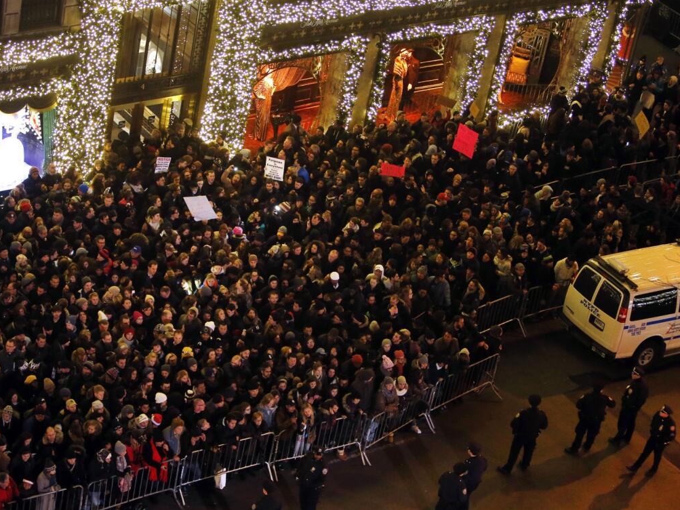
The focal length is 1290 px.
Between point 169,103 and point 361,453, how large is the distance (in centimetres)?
1126

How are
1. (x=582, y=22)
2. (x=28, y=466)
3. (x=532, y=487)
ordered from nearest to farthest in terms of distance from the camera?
(x=28, y=466) → (x=532, y=487) → (x=582, y=22)

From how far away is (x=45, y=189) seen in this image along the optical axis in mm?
25423

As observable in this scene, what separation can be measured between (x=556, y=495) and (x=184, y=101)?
525 inches

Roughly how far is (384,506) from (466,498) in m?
1.54

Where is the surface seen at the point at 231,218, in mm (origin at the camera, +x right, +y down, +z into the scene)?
(-2191, -732, 25927)

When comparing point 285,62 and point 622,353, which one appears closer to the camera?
point 622,353

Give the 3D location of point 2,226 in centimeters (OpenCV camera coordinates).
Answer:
(-631, -54, 2395)

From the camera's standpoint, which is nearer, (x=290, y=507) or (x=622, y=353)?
(x=290, y=507)

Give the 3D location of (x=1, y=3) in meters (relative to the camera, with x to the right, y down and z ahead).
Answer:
(-6.88, -5.13, 26.07)

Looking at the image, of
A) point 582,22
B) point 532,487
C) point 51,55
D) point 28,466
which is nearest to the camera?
point 28,466

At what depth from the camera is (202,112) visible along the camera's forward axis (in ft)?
99.7

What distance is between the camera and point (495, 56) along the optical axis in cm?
3479

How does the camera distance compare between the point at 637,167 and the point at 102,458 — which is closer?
the point at 102,458

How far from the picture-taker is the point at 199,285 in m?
24.0

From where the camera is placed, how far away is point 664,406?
2323 cm

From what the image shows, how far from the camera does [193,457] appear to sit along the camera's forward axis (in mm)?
21133

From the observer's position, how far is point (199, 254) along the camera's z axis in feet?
80.0

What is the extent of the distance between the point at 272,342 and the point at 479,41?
47.9 ft

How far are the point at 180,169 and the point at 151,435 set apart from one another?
25.6 ft

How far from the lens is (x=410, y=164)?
2937cm

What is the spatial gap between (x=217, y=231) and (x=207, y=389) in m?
4.90

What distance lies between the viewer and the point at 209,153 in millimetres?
28358
